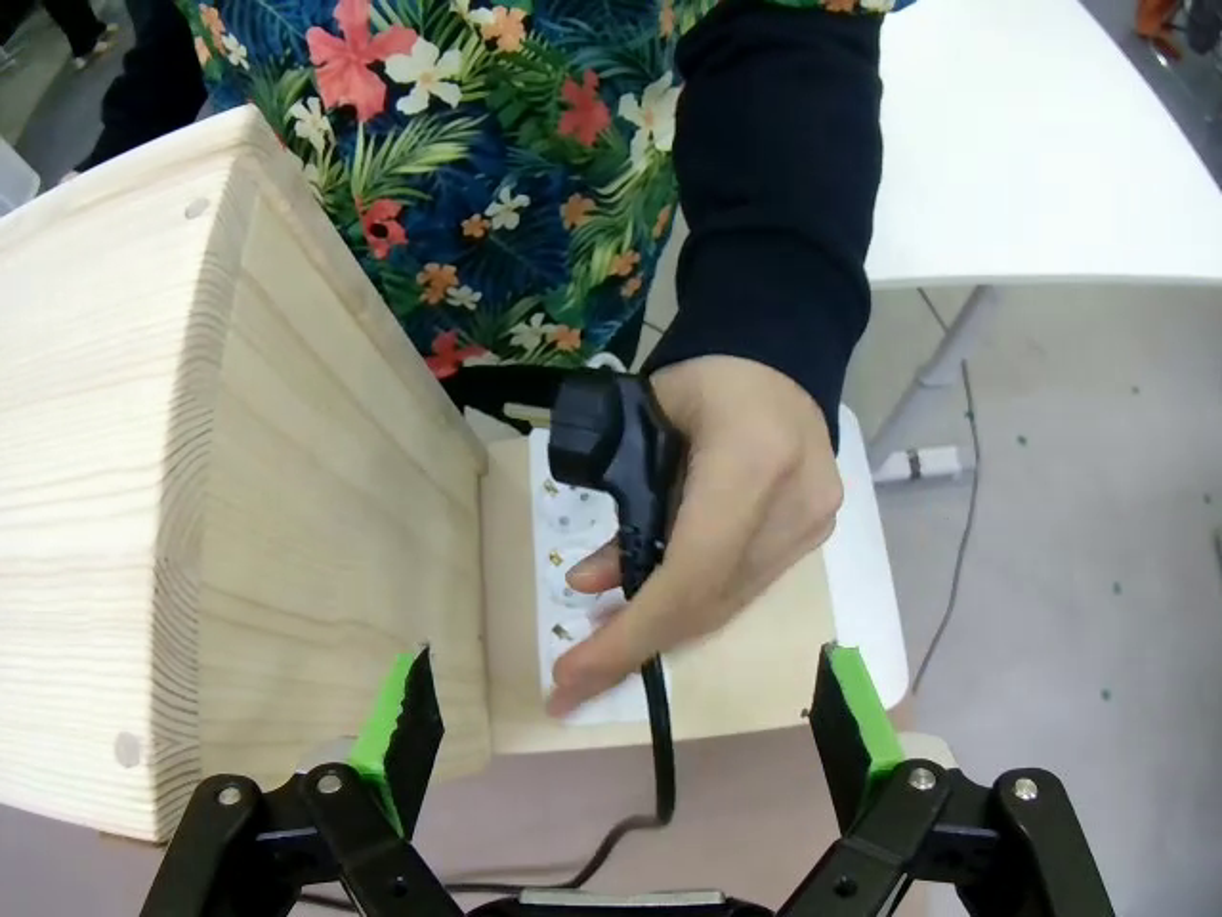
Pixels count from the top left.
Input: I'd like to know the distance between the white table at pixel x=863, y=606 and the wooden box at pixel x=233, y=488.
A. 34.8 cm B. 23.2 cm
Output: A
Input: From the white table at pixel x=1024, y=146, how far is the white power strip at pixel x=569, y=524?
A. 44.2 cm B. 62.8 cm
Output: B
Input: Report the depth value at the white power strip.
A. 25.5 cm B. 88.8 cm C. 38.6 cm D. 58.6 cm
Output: C
